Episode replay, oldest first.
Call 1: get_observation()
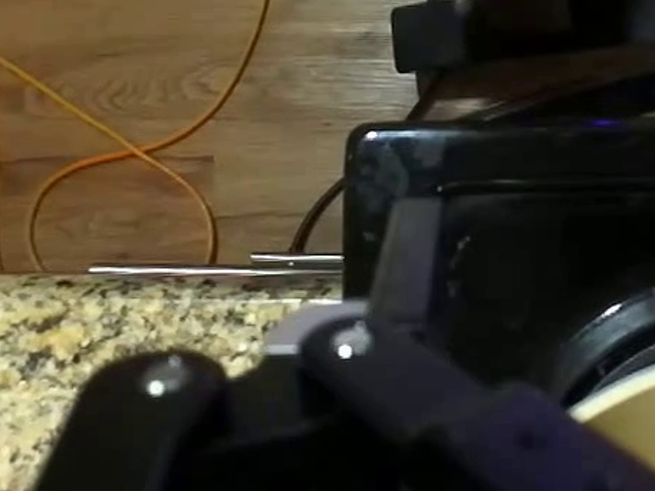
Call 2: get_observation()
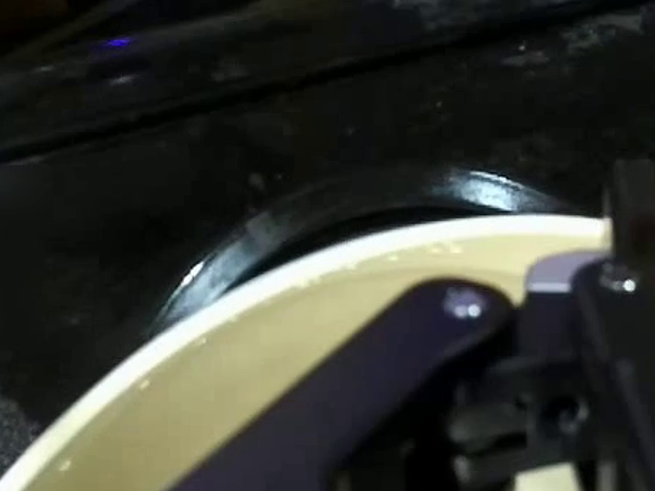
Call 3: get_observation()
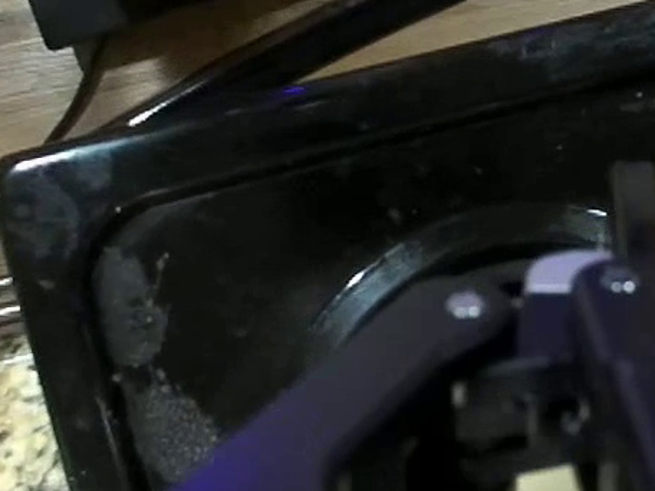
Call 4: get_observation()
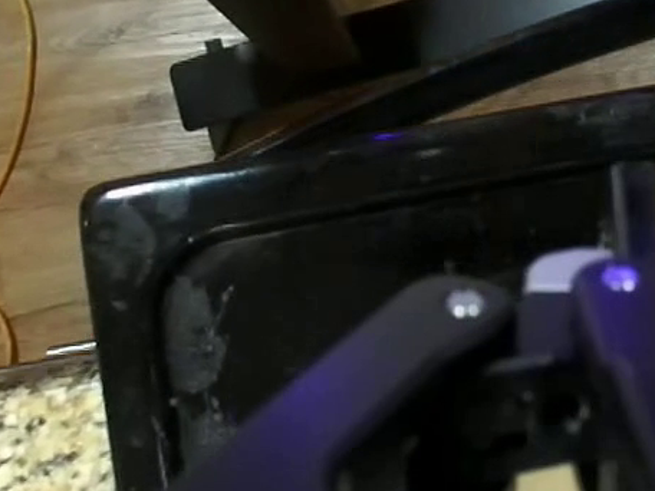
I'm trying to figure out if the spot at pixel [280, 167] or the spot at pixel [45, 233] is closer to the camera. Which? the spot at pixel [280, 167]
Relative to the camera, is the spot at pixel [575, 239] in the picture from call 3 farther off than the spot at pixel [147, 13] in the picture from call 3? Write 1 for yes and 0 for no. 0
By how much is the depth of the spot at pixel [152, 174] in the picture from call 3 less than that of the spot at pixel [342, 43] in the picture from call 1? 973 mm
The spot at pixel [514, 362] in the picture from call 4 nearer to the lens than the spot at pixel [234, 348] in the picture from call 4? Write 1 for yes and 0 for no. 1
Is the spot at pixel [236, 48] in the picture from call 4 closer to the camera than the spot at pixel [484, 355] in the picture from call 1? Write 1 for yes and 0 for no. 0
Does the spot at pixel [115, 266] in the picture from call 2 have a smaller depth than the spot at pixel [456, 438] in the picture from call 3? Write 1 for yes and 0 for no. 0
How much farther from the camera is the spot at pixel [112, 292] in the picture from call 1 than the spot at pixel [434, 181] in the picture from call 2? 151 mm
